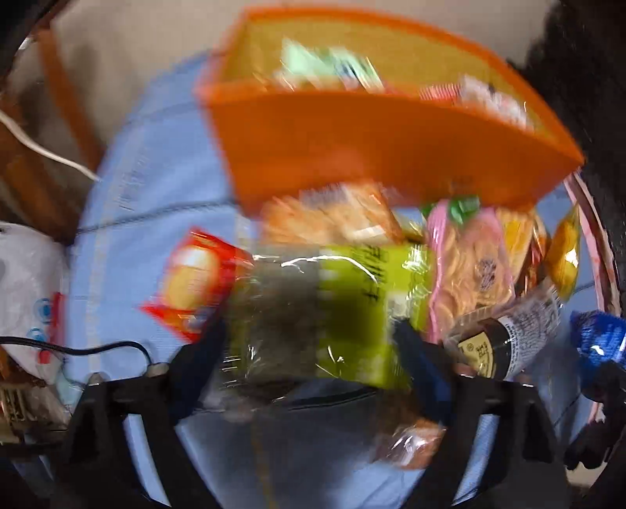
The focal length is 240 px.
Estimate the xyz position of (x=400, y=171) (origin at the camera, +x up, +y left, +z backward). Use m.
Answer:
(0.058, -0.060, -0.144)

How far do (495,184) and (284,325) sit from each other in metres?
0.20

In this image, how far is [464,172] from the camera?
144 mm

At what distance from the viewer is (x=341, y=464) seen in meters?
0.13

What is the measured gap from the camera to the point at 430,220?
4.63 inches

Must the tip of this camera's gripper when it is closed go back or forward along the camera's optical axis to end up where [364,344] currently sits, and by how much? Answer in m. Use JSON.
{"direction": "back", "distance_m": 0.021}

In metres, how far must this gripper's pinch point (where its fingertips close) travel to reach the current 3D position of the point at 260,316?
0.03

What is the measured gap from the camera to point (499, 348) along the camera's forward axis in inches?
3.53

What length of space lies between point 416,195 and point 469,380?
0.495ft

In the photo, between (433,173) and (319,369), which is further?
(433,173)

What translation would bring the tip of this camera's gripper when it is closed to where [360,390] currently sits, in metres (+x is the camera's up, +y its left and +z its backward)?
(-0.059, -0.036, -0.020)

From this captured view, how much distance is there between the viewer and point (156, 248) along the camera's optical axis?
0.591 ft

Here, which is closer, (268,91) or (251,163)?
(268,91)

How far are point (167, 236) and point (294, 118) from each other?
0.15m

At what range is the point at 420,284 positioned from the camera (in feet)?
0.36

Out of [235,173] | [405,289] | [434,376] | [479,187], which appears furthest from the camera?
[479,187]

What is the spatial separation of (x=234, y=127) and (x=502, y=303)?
0.613ft

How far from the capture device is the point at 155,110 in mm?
244

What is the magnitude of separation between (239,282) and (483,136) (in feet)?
0.56

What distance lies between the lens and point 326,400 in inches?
5.82

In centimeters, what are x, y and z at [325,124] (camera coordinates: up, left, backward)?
(6.5, -0.7, -10.4)

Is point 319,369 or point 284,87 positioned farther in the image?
point 319,369

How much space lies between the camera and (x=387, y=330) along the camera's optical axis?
109mm

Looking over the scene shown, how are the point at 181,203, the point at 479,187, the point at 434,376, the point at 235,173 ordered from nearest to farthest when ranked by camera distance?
the point at 434,376
the point at 235,173
the point at 479,187
the point at 181,203

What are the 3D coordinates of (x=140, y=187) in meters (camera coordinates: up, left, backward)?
(0.076, 0.180, -0.201)

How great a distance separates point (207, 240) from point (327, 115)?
0.11 metres

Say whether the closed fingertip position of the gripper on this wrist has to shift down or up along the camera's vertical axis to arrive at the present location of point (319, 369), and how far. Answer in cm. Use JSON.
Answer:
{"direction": "down", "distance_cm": 2.1}
